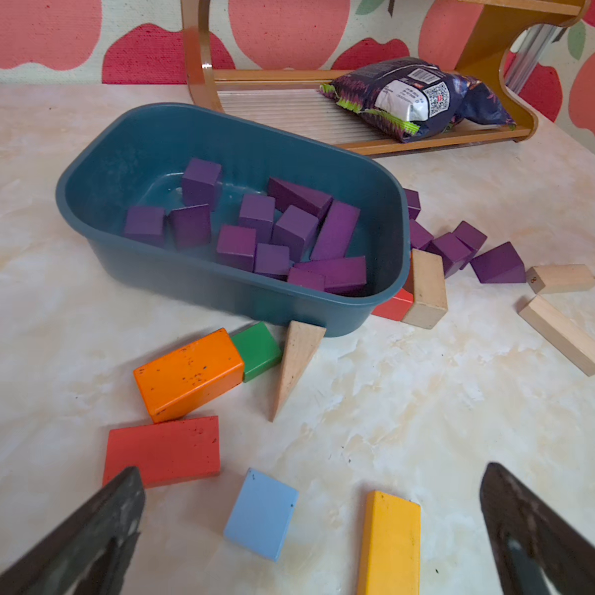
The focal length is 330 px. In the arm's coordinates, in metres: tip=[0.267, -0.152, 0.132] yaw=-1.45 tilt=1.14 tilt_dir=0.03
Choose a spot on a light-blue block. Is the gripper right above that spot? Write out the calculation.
Light-blue block: pixel (261, 513)
Where the gripper would land: (273, 518)
Gap right in the image ≈ -0.006 m
Gap up in the image ≈ 0.002 m
Image right, in the arm's axes = (cos(yaw), sin(yaw)) = (cos(-1.45), sin(-1.45)) = (0.121, -0.993)
Image up, in the arm's axes = (-sin(yaw), cos(yaw)) = (0.993, 0.121)
Move = gap right · image right + gap up · image up = -0.006 · (0.121, -0.993) + 0.002 · (0.993, 0.121) = (0.001, 0.006) m
Target = tip + move = (0.267, -0.152) + (0.001, 0.006) = (0.268, -0.146) m
Distance to move = √(0.001² + 0.006²) = 0.006 m
Lined up (within 0.02 m)? 0.006 < 0.02, so yes
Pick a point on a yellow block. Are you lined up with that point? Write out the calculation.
Yellow block: pixel (387, 540)
Where the gripper would land: (273, 518)
Gap right in the image ≈ 0.067 m
Gap up in the image ≈ -0.007 m
Image right, in the arm's axes = (cos(yaw), sin(yaw)) = (cos(-1.45), sin(-1.45)) = (0.121, -0.993)
Image up, in the arm's axes = (-sin(yaw), cos(yaw)) = (0.993, 0.121)
Move = gap right · image right + gap up · image up = 0.067 · (0.121, -0.993) + (-0.007) · (0.993, 0.121) = (0.001, -0.067) m
Target = tip + move = (0.267, -0.152) + (0.001, -0.067) = (0.268, -0.219) m
Distance to move = √(0.001² + (-0.067)²) = 0.067 m
Lined up (within 0.02 m)? 0.067 ≥ 0.02, so no
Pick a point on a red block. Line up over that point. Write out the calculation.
Red block: pixel (161, 447)
Where the gripper would land: (273, 518)
Gap right in the image ≈ -0.063 m
Gap up in the image ≈ 0.032 m
Image right, in the arm's axes = (cos(yaw), sin(yaw)) = (cos(-1.45), sin(-1.45)) = (0.121, -0.993)
Image up, in the arm's axes = (-sin(yaw), cos(yaw)) = (0.993, 0.121)
Move = gap right · image right + gap up · image up = -0.063 · (0.121, -0.993) + 0.032 · (0.993, 0.121) = (0.024, 0.066) m
Target = tip + move = (0.267, -0.152) + (0.024, 0.066) = (0.291, -0.086) m
Distance to move = √(0.024² + 0.066²) = 0.070 m
Already lined up (within 0.02 m)? 0.070 ≥ 0.02, so no
